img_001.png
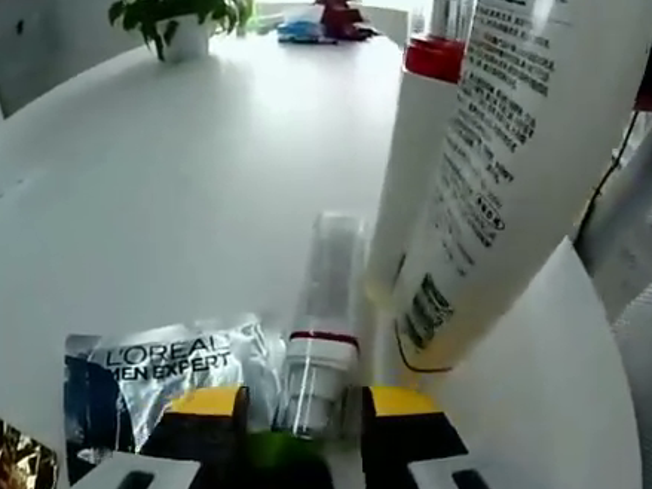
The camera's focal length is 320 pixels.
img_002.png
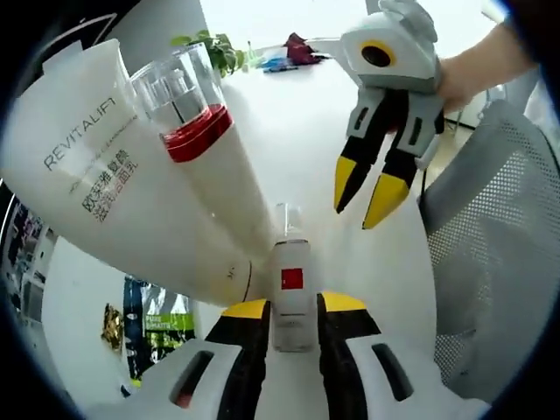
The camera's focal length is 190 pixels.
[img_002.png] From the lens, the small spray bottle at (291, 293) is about 113 millimeters away.
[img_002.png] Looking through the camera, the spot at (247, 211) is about 114 millimeters away.
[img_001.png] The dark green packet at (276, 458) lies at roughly 105 millimeters from the camera.
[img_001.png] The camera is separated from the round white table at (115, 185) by 242 millimeters.
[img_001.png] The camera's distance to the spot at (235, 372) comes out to 134 millimeters.
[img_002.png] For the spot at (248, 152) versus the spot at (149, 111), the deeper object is the spot at (248, 152).
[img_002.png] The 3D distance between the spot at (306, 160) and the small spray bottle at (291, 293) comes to 181 millimeters.
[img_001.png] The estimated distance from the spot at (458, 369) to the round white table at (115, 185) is 305 millimeters.
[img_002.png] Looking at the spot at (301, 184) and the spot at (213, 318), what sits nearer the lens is the spot at (213, 318).
